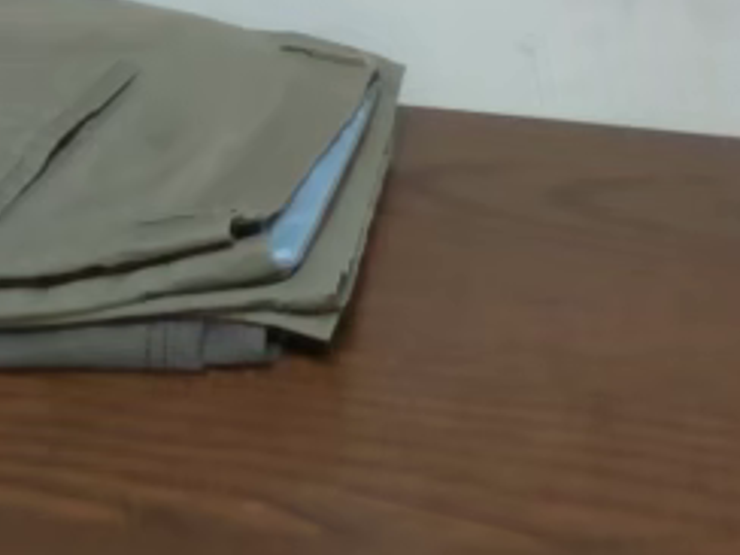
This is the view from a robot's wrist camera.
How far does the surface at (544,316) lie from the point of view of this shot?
42.6 cm.
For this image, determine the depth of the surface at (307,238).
39.7 cm.
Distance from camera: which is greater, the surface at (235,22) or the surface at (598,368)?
The surface at (235,22).
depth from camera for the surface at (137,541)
32.3 cm.
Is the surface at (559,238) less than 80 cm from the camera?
Yes.
